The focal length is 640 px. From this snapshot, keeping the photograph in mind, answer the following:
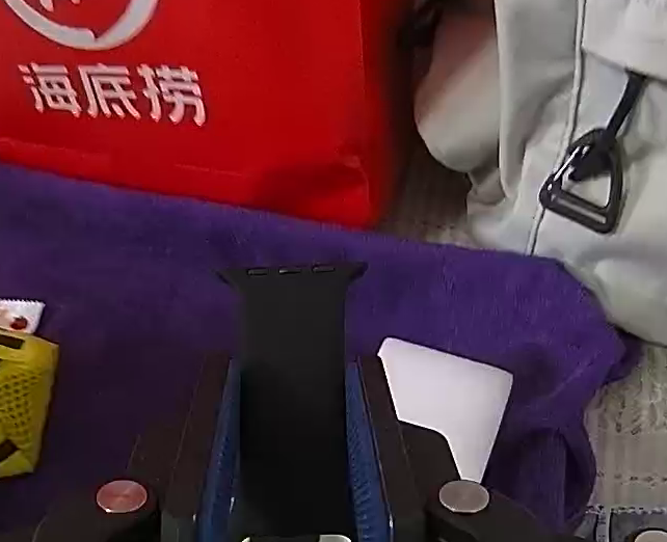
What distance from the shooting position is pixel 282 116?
24.7 centimetres

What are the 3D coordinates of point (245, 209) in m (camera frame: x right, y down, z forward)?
(-0.039, -0.027, 0.281)

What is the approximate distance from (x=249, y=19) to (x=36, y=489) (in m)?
0.201

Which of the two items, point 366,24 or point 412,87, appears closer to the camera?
point 366,24

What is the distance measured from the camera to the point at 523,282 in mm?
245

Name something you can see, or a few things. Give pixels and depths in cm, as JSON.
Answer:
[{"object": "towel", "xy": [154, 274], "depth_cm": 29.5}, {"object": "black watch strap", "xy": [291, 325], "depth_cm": 11.9}, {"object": "white card", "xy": [451, 403], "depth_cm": 21.1}]

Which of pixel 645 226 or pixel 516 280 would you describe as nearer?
pixel 645 226

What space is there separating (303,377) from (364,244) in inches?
6.09

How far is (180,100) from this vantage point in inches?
9.84

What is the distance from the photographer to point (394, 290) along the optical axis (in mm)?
263

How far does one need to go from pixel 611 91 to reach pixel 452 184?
132 millimetres

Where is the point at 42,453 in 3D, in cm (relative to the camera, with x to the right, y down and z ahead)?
(-11.8, 7.8, 23.7)

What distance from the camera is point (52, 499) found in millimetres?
225

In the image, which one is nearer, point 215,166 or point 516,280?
point 516,280

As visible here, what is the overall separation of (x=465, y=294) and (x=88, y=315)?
0.557 feet

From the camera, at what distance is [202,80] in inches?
9.46

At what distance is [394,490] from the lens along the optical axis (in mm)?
80

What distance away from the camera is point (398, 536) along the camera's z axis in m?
0.073
